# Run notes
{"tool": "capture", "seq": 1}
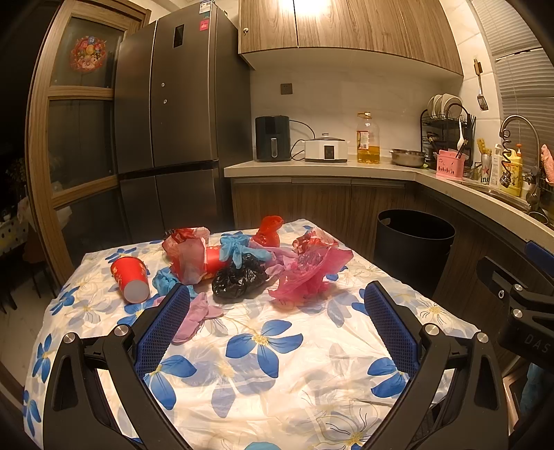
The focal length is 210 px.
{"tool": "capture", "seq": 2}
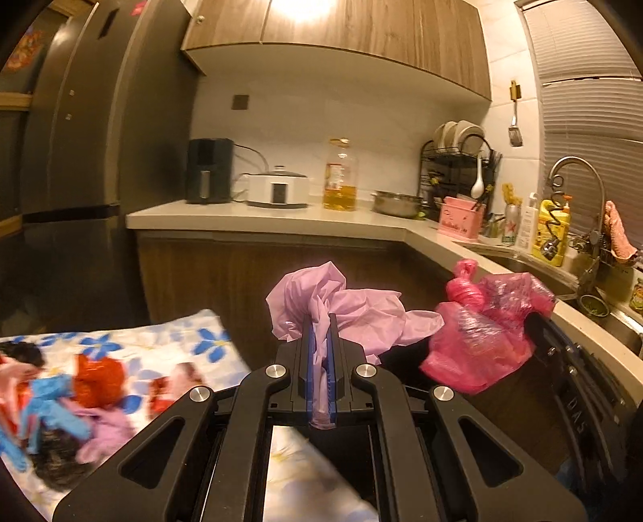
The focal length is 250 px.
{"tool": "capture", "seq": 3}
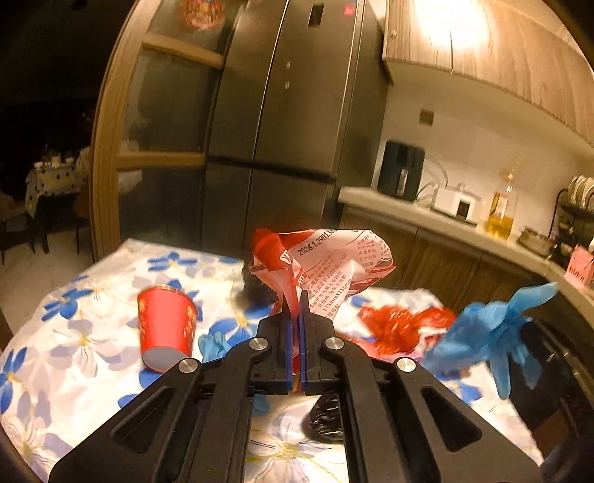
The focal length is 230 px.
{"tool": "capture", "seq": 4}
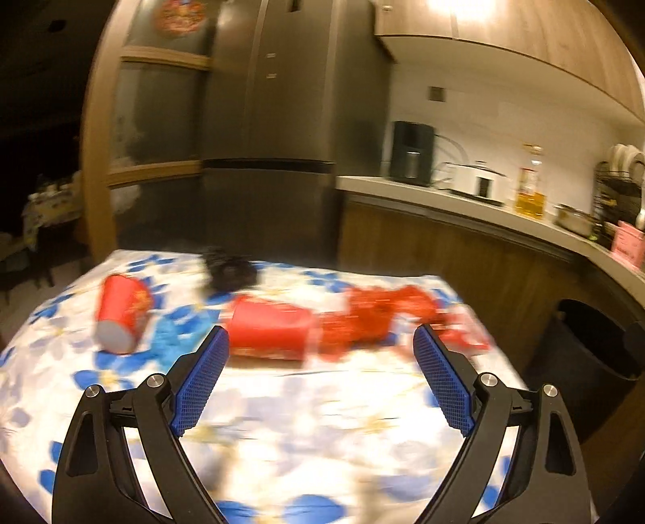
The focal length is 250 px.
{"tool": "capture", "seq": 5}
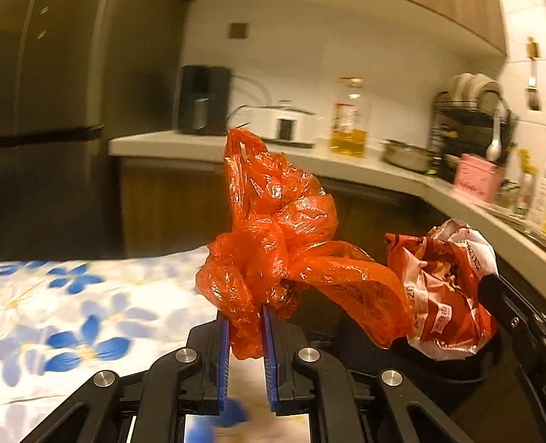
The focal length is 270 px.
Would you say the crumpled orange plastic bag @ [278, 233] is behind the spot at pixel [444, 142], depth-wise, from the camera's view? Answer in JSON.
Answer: {"result": false}
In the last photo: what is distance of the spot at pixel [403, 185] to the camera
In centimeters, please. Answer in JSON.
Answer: {"result_cm": 74.0}
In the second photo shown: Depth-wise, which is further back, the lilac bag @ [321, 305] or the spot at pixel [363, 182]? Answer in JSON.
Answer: {"result": "spot at pixel [363, 182]"}
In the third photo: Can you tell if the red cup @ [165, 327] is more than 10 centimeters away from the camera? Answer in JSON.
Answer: {"result": true}
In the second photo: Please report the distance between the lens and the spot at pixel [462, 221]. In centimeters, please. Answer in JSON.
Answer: {"result_cm": 72.3}
